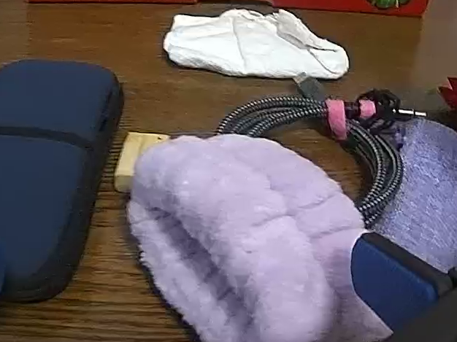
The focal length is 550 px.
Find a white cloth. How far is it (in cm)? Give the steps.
Pixel: (239, 41)
Endpoints: (164, 41), (337, 45)
Size in the image = sqrt((337 - 164)^2 + (45 - 41)^2) = 173 px
Physical size ≈ 11.2 cm
Distance = focal length * physical size / size in the image = 550 * 11.2 / 173 = 35.6 cm
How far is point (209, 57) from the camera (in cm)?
32.5
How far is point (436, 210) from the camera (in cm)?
22.9
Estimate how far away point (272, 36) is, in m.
0.35
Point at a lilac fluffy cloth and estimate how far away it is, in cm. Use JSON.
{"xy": [244, 235], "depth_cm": 15.2}
